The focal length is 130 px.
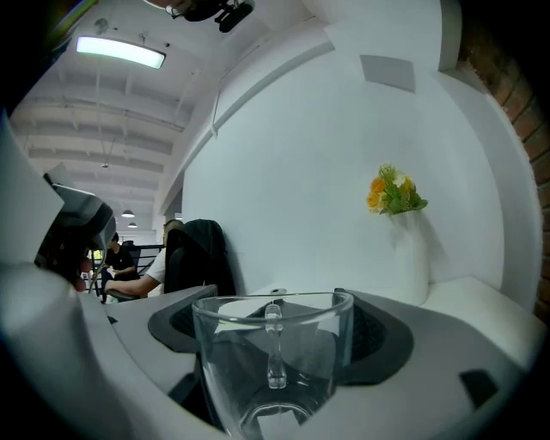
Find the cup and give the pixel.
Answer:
(275, 369)

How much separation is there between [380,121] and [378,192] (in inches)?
14.36

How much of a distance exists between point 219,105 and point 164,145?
2671 mm

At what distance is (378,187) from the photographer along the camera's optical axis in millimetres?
230

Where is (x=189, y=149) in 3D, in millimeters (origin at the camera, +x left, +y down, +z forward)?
(1183, -1006, 1473)

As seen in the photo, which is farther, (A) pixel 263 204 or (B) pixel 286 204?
(A) pixel 263 204

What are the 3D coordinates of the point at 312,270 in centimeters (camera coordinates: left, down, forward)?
(-14.5, 18.8, 47.7)

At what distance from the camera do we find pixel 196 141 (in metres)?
1.316

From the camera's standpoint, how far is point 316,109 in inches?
19.30

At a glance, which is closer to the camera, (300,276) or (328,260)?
(328,260)

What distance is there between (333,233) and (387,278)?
0.774ft

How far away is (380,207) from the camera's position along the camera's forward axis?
23.7 cm

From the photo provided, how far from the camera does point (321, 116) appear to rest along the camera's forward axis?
476 mm

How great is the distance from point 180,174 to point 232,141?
1.483 m

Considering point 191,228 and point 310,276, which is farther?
point 191,228

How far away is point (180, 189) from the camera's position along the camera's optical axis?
7.223 ft

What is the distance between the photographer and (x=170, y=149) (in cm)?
255.1

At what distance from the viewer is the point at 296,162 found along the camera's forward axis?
0.548m
